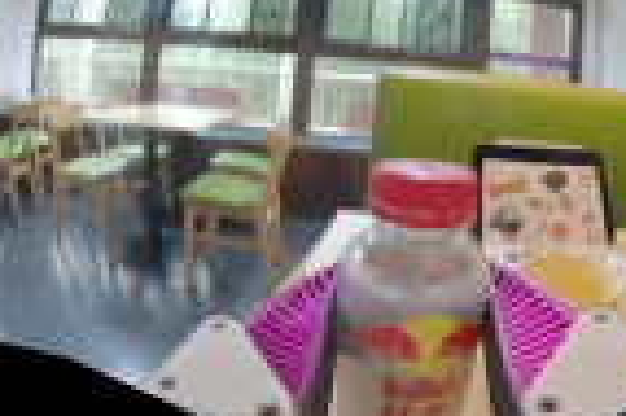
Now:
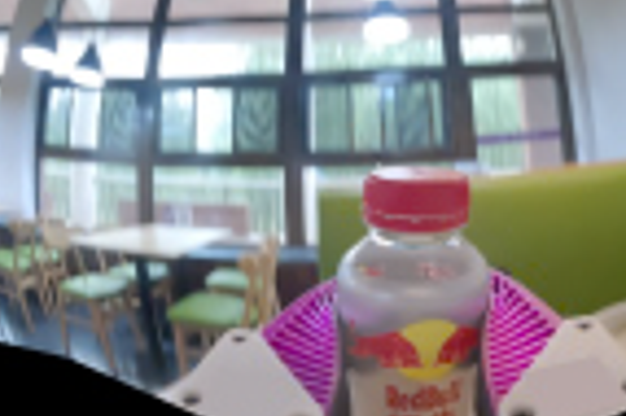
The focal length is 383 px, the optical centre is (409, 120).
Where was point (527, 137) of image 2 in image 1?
[538, 61]
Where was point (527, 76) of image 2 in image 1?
[547, 4]
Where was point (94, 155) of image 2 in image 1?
[99, 32]
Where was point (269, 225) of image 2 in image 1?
[275, 111]
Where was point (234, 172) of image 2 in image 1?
[245, 54]
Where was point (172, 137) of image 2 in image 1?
[184, 16]
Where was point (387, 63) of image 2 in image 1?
out of view
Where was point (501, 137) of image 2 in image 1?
[513, 56]
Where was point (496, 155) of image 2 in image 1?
[507, 71]
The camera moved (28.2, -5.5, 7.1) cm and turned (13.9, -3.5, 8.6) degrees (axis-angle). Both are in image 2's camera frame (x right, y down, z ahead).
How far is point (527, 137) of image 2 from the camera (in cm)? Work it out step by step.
Same point in image 1: (538, 61)
Lens distortion: small
Corrected for the turn = (538, 61) rotated by (-13.9, 3.5, -8.6) degrees = (559, 133)
Parallax in x = 559 - 527 = 32 px
Pixels from centre = 559 - 409 = 150 px
Depth = (focal length * move right - pixels from centre * move ahead) / parallax = (383 * 28.2 - 150 * 7.1) / 32 = (10800.6 - 1065) / 32 = 9735.6 / 32 = 304.2 cm
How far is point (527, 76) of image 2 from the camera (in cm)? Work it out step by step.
Same point in image 1: (547, 4)
Lens distortion: too large to triangulate
Depth by eye ~ 310.3 cm
